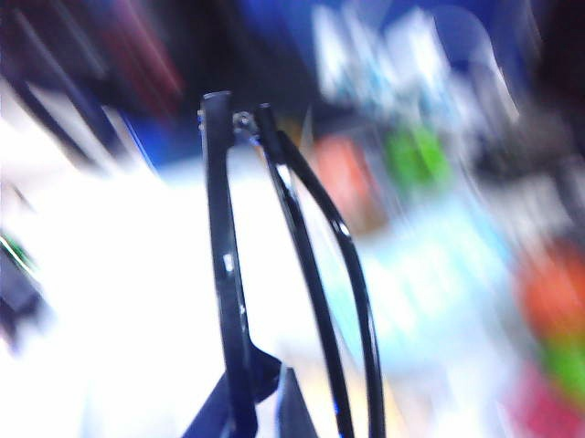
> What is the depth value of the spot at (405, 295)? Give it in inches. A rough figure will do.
17 inches
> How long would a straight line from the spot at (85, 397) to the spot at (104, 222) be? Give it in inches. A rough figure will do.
10 inches
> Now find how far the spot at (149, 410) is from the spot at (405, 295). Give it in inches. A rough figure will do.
11 inches
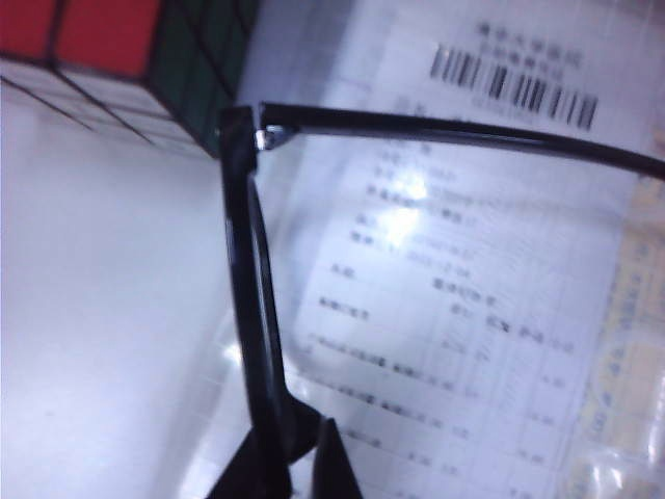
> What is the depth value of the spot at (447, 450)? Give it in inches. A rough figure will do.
5 inches
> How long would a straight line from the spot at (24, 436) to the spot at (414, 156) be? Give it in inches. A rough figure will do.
6 inches
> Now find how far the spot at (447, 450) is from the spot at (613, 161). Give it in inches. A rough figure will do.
4 inches
